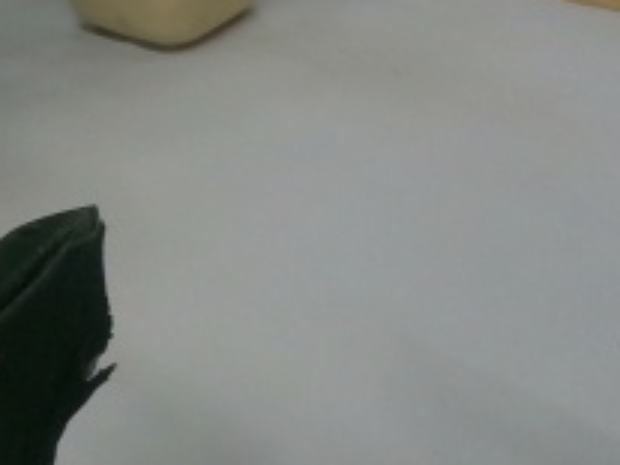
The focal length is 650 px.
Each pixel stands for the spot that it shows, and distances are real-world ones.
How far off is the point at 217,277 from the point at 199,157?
0.068 metres

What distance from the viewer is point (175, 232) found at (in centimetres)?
22.4

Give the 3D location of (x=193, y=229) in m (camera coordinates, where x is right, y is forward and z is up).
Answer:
(-0.040, 0.226, 0.001)

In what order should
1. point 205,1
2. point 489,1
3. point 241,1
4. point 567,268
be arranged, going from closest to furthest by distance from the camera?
1. point 567,268
2. point 205,1
3. point 241,1
4. point 489,1

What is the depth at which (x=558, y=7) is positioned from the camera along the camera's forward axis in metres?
0.378

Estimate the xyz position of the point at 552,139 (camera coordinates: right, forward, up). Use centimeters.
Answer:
(10.1, 26.9, 3.9)

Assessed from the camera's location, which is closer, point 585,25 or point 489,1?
point 585,25

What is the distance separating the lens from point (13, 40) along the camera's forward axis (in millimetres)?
338

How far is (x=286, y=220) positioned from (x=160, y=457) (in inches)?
3.74

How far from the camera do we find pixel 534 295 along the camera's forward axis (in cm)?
20.4

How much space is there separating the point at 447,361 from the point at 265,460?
58mm

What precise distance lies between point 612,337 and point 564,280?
0.95 inches

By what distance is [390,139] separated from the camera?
269 mm

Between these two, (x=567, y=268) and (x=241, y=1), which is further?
(x=241, y=1)

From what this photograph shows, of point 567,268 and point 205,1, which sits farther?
point 205,1

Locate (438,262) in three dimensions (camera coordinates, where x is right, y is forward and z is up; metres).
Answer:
(0.042, 0.214, -0.010)

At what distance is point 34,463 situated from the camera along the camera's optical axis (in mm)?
74

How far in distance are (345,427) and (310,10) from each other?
0.269 m

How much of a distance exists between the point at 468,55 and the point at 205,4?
135mm

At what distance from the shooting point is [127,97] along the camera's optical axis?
0.292 m

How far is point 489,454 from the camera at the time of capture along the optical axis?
163mm

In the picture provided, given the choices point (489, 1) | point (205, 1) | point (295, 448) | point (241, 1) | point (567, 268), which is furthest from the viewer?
point (489, 1)

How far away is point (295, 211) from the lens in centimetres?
23.3
